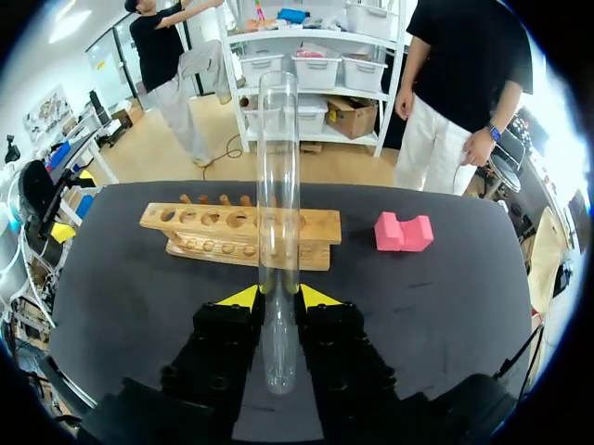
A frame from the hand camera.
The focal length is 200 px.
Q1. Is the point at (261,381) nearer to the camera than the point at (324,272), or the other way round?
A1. The point at (261,381)

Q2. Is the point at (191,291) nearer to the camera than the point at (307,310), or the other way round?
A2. The point at (307,310)

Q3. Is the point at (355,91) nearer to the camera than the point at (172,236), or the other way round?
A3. The point at (172,236)

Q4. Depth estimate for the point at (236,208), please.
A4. Around 205 millimetres

